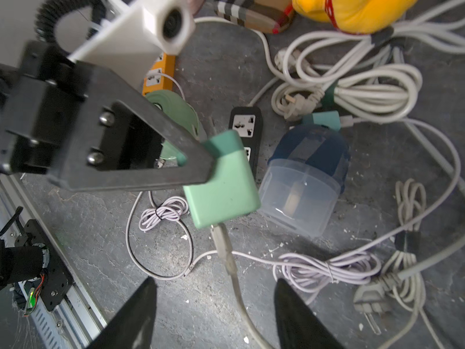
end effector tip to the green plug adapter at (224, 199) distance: 41mm.
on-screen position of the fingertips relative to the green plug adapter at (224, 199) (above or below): Below.
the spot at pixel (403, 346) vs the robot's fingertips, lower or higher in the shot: Lower.
